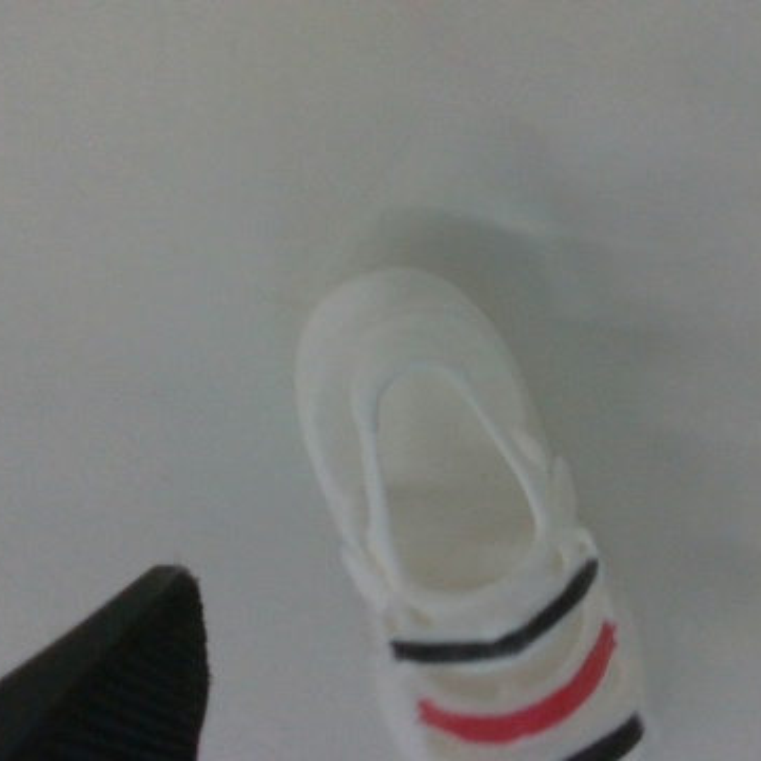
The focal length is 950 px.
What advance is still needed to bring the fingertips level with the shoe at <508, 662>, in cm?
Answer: 5.0 cm or so.
